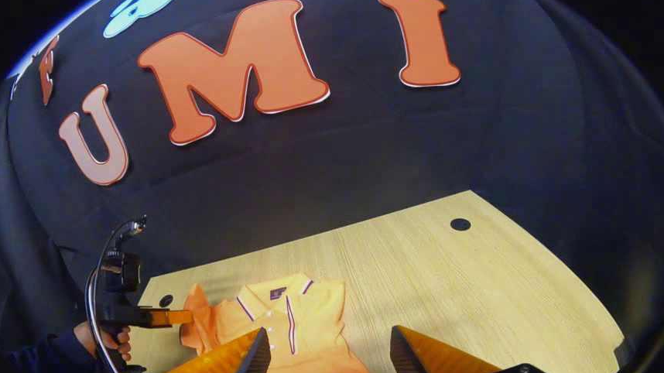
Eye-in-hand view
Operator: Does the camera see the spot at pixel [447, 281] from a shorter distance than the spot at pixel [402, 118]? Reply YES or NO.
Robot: YES
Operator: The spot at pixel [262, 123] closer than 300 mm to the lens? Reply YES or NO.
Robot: NO
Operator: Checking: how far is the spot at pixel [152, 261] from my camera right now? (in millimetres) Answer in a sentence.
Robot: In camera coordinates, the spot at pixel [152, 261] has a depth of 604 mm.
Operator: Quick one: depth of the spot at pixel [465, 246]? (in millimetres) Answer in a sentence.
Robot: Judging by eye, the spot at pixel [465, 246] is 500 mm from the camera.
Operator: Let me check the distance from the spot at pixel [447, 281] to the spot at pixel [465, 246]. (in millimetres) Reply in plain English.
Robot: Straight-line distance, the spot at pixel [447, 281] to the spot at pixel [465, 246]: 126 mm.
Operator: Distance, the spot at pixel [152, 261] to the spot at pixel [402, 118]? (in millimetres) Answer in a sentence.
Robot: Measured point to point, the spot at pixel [152, 261] and the spot at pixel [402, 118] are 857 mm apart.
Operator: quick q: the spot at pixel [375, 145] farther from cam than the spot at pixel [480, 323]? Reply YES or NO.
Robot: YES
